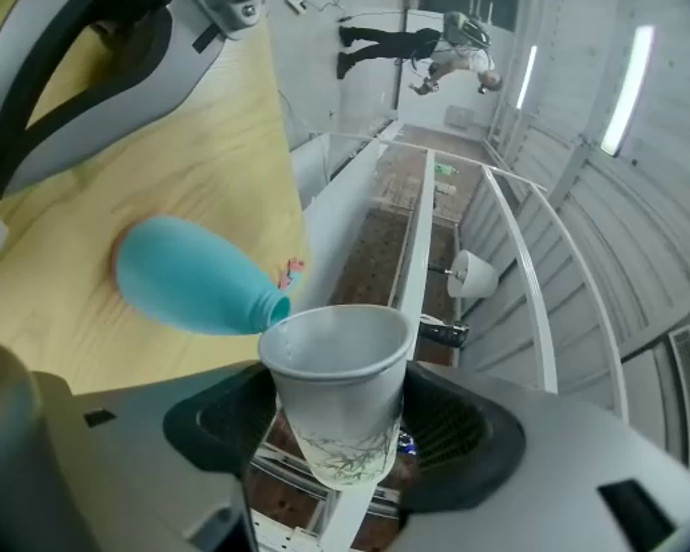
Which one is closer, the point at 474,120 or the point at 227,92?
the point at 227,92

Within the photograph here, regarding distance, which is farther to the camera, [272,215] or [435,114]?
[435,114]

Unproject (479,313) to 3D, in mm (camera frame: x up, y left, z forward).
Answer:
(-194, -667, 902)

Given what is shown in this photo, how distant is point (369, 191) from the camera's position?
1549 mm

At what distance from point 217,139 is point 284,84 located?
1.491m

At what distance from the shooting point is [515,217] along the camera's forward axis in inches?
52.30

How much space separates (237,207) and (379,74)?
407.5 centimetres

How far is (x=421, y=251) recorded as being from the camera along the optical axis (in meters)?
0.603

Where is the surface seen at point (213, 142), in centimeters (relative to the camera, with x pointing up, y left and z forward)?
(13.3, 13.2, 15.6)

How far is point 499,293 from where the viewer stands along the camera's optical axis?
76.4cm

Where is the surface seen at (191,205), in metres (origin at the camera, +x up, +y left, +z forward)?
(0.067, 0.150, 0.162)

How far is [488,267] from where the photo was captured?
759mm

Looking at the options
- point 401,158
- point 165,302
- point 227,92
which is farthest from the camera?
point 401,158

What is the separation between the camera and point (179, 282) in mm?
101

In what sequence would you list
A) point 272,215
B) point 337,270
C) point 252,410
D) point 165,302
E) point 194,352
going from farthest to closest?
point 337,270, point 272,215, point 194,352, point 165,302, point 252,410

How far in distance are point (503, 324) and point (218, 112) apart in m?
0.993

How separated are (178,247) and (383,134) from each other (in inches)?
172.80

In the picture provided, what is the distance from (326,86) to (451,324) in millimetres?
2169

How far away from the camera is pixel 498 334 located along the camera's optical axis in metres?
0.699

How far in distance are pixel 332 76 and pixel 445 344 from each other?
7.717 ft

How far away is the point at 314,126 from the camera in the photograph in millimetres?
1520

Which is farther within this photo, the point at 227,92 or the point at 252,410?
the point at 227,92

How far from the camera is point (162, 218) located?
4.59 inches
